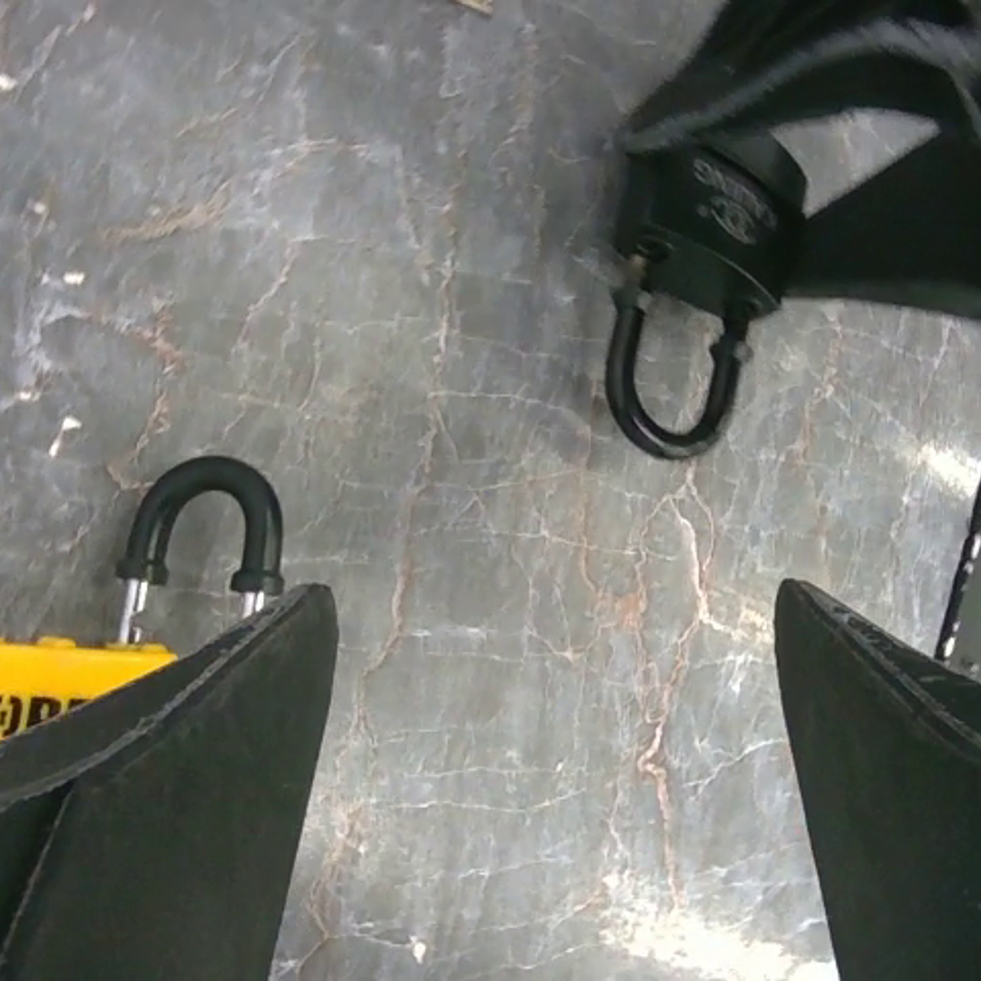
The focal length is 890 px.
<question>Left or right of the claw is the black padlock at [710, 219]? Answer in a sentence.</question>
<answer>Horizontally, the black padlock at [710, 219] is offset from the gripper to the right.</answer>
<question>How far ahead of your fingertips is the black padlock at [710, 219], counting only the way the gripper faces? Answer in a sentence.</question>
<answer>Looking down the gripper's axis, the fingertips are behind the black padlock at [710, 219] by 12.9 centimetres.</answer>
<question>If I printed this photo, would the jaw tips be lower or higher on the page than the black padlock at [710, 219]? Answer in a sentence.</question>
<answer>In the photo, the jaw tips appear lower than the black padlock at [710, 219].</answer>
